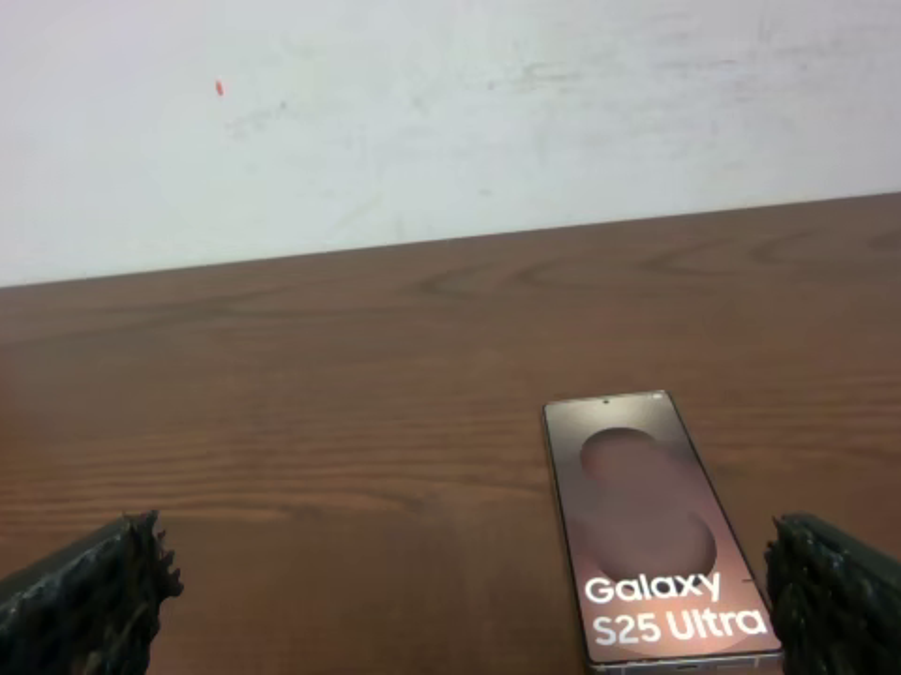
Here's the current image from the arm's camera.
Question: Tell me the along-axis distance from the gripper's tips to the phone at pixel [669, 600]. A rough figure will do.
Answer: 4 inches

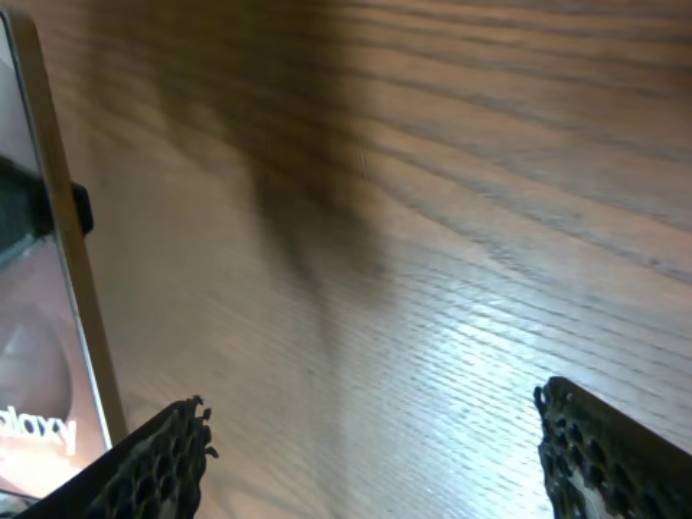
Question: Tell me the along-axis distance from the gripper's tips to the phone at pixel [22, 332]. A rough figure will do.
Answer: 2 inches

